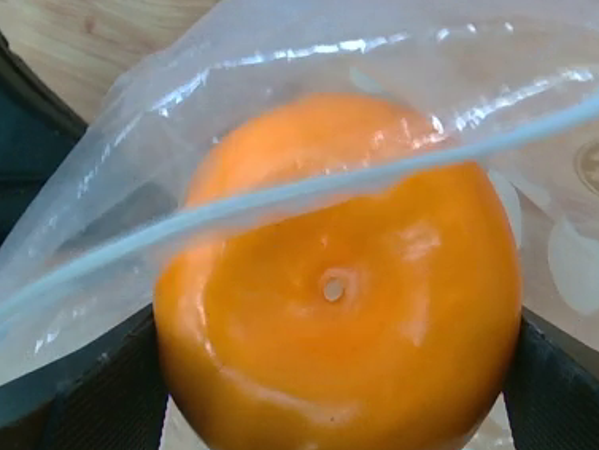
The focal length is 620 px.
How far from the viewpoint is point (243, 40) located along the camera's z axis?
0.272m

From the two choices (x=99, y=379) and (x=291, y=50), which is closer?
(x=99, y=379)

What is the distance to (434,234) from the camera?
11.2 cm

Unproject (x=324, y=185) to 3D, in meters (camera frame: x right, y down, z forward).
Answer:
(0.005, -0.007, 0.112)

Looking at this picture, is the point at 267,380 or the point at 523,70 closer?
the point at 267,380

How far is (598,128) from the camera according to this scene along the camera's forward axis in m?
0.231

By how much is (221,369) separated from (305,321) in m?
0.018

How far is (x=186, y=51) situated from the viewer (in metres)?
0.282

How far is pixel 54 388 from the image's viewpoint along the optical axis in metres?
0.098

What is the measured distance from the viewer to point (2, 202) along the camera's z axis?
20.1 cm

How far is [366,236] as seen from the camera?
112mm

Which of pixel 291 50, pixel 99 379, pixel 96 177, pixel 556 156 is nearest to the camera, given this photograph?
pixel 99 379

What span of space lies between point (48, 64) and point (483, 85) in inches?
8.53

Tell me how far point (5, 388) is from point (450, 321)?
75 mm

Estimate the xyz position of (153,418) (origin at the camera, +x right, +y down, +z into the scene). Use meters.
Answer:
(-0.032, 0.042, 0.135)

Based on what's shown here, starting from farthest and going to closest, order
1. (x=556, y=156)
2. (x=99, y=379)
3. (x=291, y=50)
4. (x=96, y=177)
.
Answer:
(x=291, y=50)
(x=556, y=156)
(x=96, y=177)
(x=99, y=379)

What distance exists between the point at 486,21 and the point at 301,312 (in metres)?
0.183

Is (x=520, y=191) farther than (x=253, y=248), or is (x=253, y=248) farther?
(x=520, y=191)

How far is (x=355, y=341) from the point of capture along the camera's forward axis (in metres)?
0.109

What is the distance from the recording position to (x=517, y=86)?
0.236m

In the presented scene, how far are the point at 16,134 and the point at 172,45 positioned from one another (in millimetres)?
121

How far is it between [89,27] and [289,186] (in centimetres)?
24.8

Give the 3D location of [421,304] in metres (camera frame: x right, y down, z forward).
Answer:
(0.022, 0.014, 0.109)
